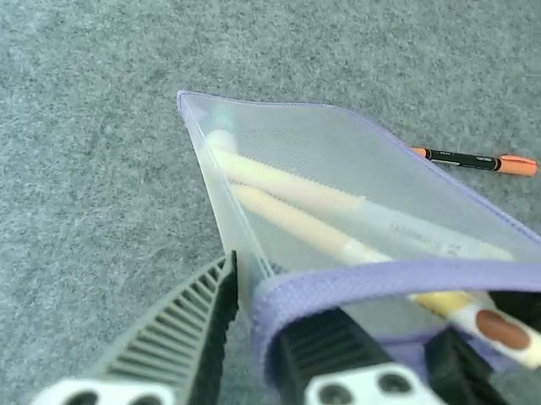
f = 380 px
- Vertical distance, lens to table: 0.269m
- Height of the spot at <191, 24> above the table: 0.000m
